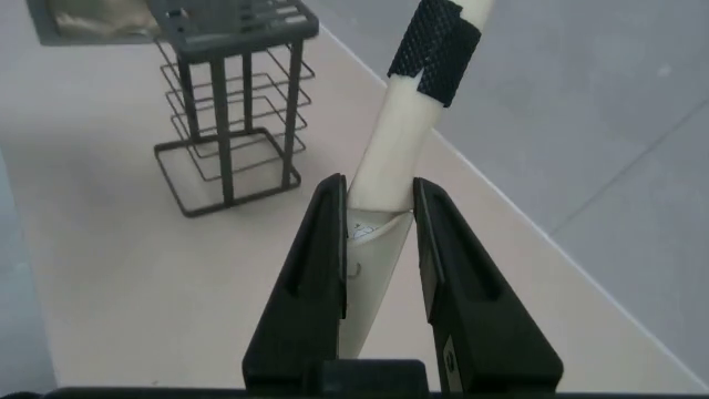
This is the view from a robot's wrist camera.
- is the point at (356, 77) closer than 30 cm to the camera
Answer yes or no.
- no
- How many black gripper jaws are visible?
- Two
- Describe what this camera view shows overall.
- Two black gripper jaws reach up from the bottom of the view, around a pale, cream-coloured object with a black textured band. Behind them is a pale, flat surface with a dark wire and frame holder on it at the upper left. A grey tiled floor is visible to the right.
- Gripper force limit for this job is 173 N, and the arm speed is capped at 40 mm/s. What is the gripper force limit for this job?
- 173 N
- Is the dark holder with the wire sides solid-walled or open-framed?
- Open-framed
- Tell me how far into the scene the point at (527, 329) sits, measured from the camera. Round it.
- 7 cm
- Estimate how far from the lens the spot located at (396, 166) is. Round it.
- 10 cm
